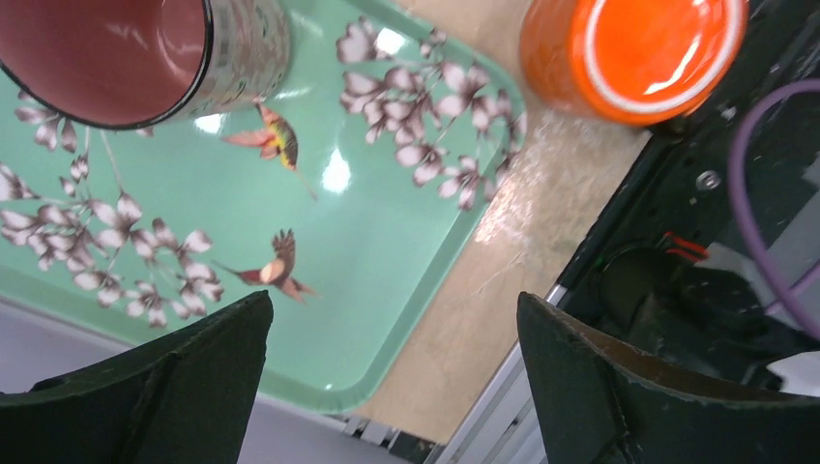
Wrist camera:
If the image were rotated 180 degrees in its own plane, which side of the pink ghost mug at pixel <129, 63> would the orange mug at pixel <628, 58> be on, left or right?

Left.

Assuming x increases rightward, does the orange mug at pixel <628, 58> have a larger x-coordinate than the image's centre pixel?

Yes.

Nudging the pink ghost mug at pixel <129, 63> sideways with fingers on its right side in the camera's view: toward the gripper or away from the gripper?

Away from the gripper.

